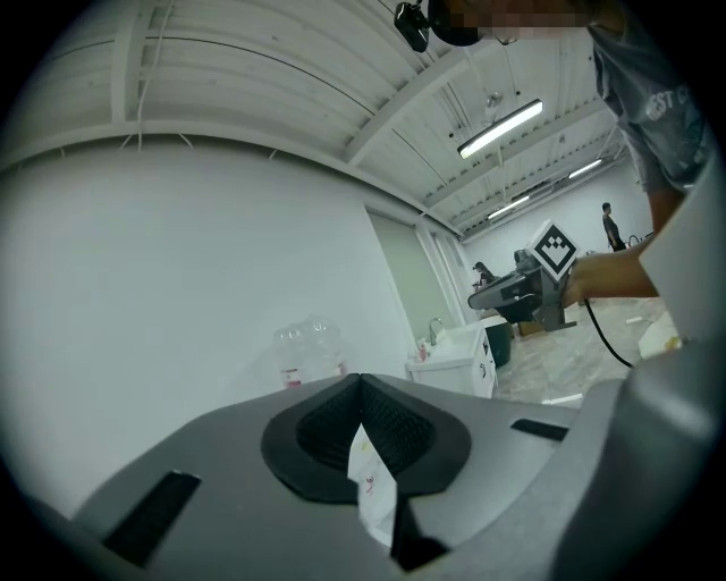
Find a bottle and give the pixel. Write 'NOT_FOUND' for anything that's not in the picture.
(307, 353)
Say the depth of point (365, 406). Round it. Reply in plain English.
About 10 cm.
